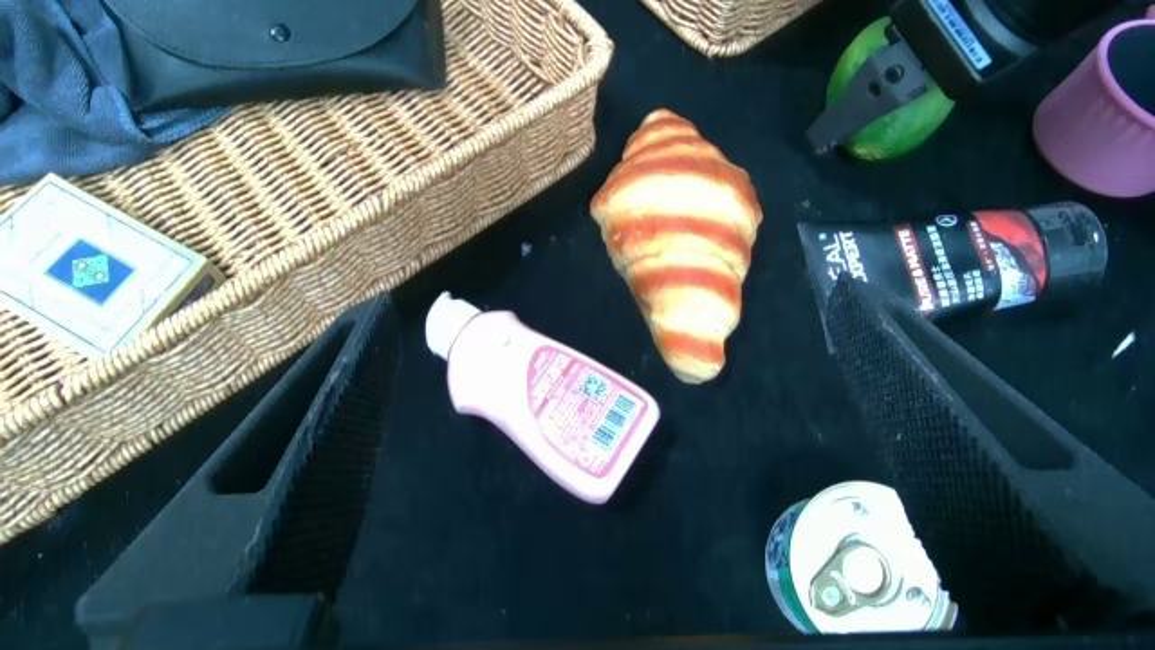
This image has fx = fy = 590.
Cropping in from just one edge, from which edge, bottom or top, would the green lime at pixel 899,129 survive longer than the can at pixel 852,576? bottom
If a card slides sideways across the lens and the pink bottle at pixel 563,405 is still visible after the can at pixel 852,576 is hidden, which side did the card come from, left or right? right
Listing them left to right as the camera sees them, which should I name first, the pink bottle at pixel 563,405 or the green lime at pixel 899,129? the pink bottle
To nest the croissant at pixel 675,210 onto the can at pixel 852,576, which horizontal direction must the croissant at pixel 675,210 move as the camera sees it: right or left? right
Filling the blank in 'the croissant at pixel 675,210 is to the ___ of the green lime at pixel 899,129', which word makes it false, left or right? right
With a dark bar growing down from the image's top, would the croissant at pixel 675,210 stay uncovered longer than the can at pixel 852,576? no
